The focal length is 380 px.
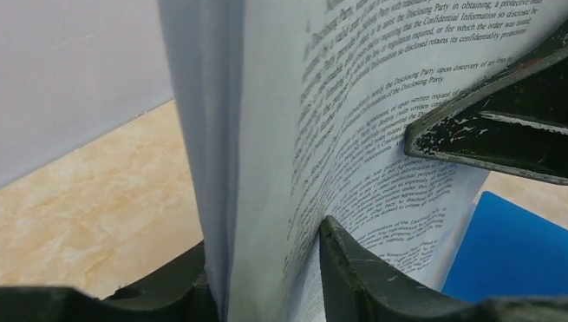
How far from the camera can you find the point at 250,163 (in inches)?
3.21

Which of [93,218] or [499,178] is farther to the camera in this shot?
[499,178]

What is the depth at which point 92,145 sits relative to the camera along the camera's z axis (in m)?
0.369

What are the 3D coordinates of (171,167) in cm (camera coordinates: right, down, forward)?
(-11.0, 0.6, 36.2)

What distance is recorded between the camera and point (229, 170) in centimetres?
8.0

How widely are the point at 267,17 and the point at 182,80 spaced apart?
1.9cm

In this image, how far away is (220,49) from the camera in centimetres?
6.7

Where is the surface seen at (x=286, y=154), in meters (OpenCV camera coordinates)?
(0.001, -0.001, 0.092)

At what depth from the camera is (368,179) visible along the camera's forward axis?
15.9 centimetres

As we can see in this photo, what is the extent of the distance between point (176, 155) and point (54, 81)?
0.127 m

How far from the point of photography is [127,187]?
0.337 metres

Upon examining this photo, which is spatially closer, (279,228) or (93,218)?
(279,228)

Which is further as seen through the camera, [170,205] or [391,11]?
[170,205]

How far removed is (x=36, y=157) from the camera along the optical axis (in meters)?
0.353

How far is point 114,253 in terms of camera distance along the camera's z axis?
11.29 inches

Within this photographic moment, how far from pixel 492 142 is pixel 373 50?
92 millimetres

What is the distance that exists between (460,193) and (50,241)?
0.300 meters
